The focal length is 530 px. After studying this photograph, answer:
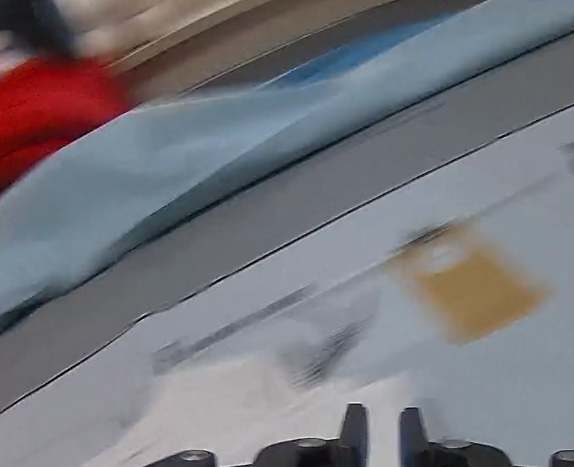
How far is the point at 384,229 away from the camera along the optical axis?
1.356ft

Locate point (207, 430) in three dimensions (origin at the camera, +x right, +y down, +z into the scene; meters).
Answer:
(-0.053, 0.120, 0.316)

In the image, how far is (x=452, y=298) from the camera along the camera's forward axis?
12.50 inches

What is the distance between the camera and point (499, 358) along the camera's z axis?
263 millimetres

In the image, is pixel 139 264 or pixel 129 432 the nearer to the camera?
pixel 129 432

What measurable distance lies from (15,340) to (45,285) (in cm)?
7.6

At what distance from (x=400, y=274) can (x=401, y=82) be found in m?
0.347

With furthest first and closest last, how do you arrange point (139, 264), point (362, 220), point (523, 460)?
1. point (139, 264)
2. point (362, 220)
3. point (523, 460)

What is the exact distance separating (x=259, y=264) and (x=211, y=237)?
0.102 metres

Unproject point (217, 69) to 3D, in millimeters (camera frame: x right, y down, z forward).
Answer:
(-167, -373, 1174)

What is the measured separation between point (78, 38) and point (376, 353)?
2.647 ft

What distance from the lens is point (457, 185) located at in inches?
16.59

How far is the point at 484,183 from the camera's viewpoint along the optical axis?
0.407m

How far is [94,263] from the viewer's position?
597mm

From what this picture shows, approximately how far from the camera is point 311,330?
352 mm

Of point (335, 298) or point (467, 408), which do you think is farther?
point (335, 298)

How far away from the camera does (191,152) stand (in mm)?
600

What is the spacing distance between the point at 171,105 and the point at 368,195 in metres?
0.298

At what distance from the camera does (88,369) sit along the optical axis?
438 mm

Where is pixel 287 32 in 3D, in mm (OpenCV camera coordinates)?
(-12, -460, 1164)

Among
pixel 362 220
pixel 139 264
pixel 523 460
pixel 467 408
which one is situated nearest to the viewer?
pixel 523 460

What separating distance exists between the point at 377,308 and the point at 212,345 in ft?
0.420

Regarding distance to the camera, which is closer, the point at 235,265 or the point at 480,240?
the point at 480,240
